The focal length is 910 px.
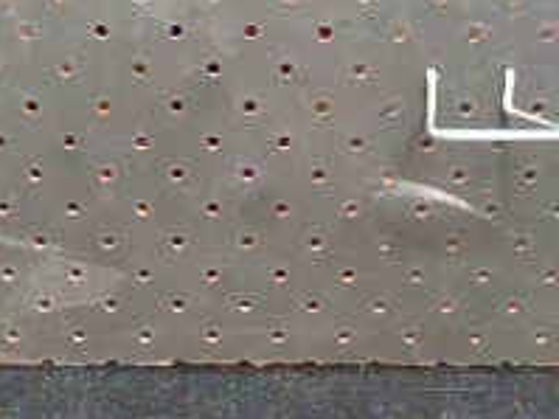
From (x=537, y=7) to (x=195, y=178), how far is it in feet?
0.437

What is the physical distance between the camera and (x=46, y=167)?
32.9 cm

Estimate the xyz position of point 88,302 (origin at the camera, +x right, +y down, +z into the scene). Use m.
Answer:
(-0.075, 0.036, 0.348)

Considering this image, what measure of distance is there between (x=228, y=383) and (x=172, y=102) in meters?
0.110

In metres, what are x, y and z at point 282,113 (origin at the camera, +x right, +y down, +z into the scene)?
(0.000, -0.034, 0.329)

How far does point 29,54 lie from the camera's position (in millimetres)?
315

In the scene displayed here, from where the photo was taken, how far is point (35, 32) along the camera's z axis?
31.2 centimetres

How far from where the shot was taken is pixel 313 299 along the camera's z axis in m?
0.354

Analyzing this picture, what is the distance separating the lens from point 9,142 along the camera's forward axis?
12.76 inches

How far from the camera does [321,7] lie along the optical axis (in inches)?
12.49

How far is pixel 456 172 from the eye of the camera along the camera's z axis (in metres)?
0.341

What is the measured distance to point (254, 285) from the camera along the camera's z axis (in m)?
0.350

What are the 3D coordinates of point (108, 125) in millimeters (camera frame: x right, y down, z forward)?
(-62, -30, 325)

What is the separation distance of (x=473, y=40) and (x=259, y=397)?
151 mm

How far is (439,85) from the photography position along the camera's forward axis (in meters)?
0.330

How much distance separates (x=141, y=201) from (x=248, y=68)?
0.205 ft

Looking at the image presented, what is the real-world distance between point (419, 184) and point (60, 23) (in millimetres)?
142
